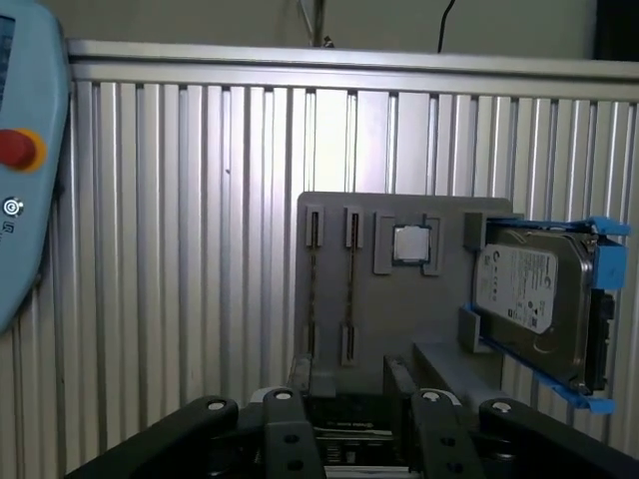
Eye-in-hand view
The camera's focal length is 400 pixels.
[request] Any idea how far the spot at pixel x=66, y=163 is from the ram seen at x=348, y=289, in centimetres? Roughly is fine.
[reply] About 29 cm.
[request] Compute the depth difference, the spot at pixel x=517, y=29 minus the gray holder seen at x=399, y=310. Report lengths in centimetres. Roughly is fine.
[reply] About 82 cm.
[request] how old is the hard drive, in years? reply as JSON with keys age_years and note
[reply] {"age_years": null, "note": "can't tell the drive's age from the photo"}
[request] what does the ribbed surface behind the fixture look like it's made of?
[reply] bare metal, likely aluminium
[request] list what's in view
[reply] A light blue pendant with a red button, a gray fixture with two upright sticks and a small square chip, a hard drive in a blue bracket, a ribbed metal surface, and black gripper fingers.
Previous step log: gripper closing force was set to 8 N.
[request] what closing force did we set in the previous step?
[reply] The gripper closing force was set to 8 N.
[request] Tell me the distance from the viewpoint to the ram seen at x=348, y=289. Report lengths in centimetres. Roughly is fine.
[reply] About 38 cm.
